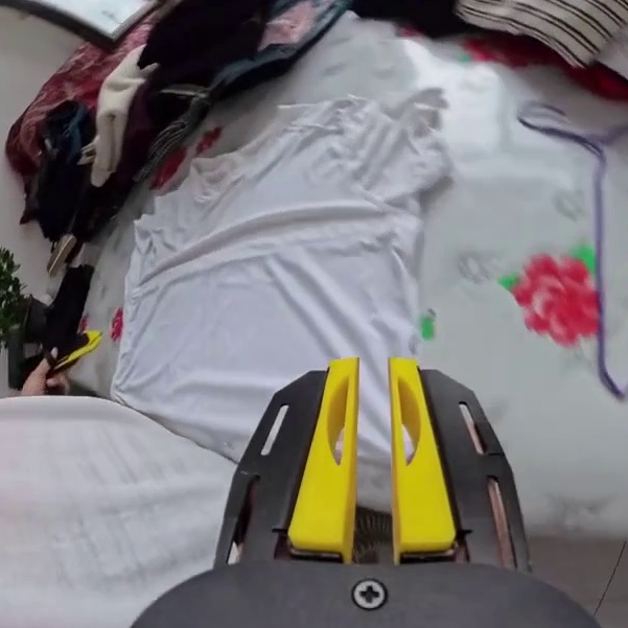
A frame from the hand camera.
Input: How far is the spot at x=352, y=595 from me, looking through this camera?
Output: 0.036 metres from the camera.
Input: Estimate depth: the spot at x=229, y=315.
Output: Estimated at 0.344 metres.
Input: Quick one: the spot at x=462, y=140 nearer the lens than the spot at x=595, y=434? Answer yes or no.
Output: No
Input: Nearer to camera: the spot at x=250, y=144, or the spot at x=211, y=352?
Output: Going with the spot at x=211, y=352.
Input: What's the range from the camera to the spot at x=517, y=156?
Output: Approximately 0.220 metres.
